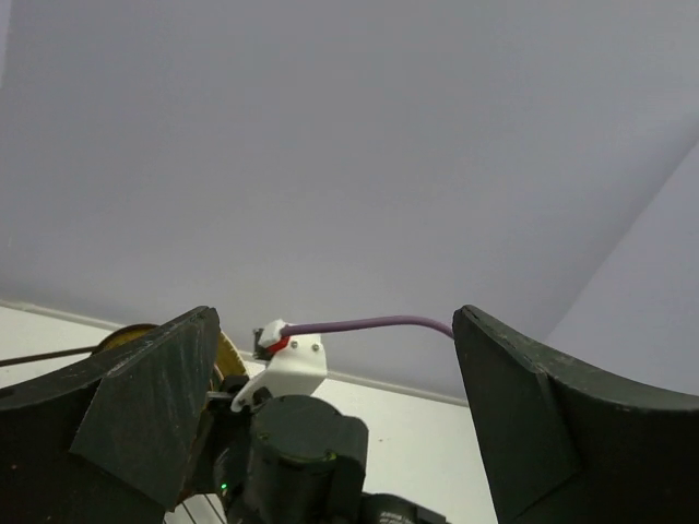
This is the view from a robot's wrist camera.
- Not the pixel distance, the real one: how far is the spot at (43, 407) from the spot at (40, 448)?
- My estimate is 0.6 centimetres.
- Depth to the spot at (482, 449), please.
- Depth: 12.3 centimetres.
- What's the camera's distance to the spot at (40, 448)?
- About 6.6 centimetres.
